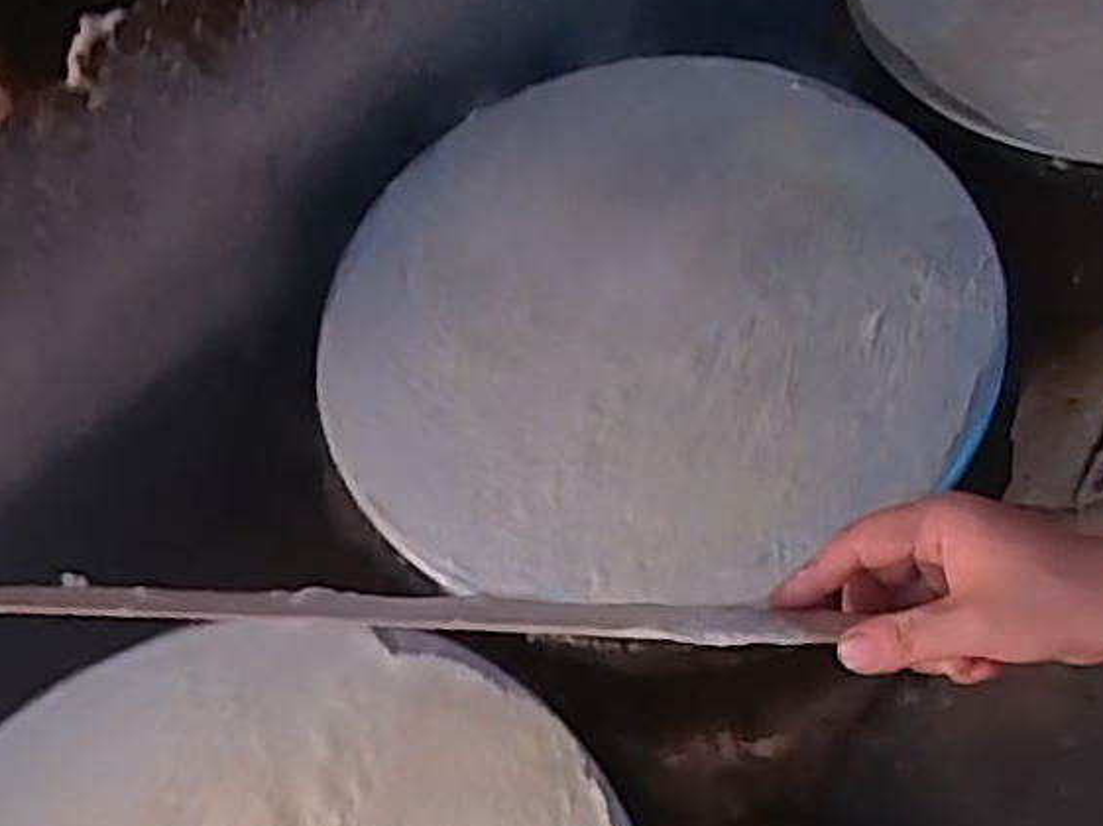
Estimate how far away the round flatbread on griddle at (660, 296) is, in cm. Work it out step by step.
Edge pixels: (319, 327), (1008, 327)
True size ≈ 38.3 cm
Size in the image = 1008 - 319 = 689 px
Focal length ≈ 1100 px
Distance from the camera = focal length · true size / size in the image = 1100 · 38.3 / 689 = 61.1 cm
